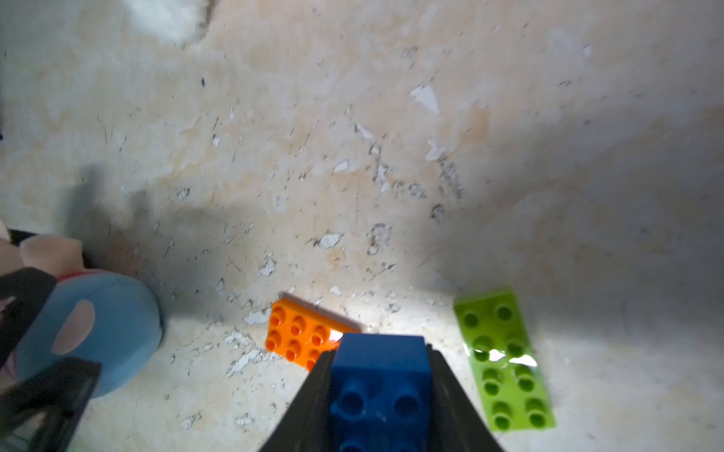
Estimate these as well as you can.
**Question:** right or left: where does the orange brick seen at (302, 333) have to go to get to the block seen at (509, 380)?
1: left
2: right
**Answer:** 2

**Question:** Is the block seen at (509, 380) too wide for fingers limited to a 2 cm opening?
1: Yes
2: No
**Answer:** 1

